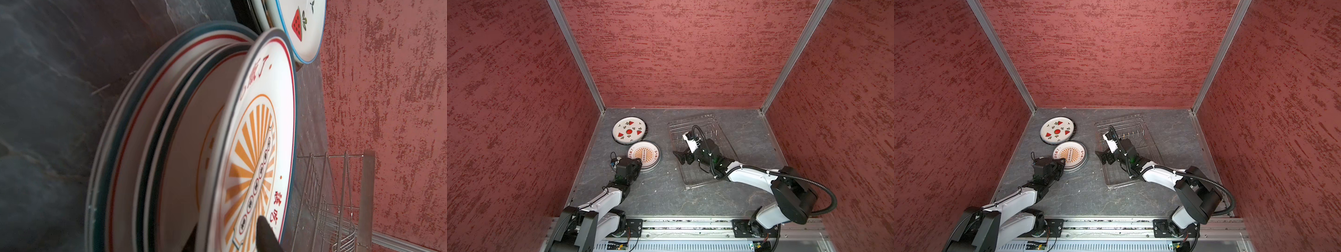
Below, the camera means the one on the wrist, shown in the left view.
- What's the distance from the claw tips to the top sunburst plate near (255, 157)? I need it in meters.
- 0.049 meters
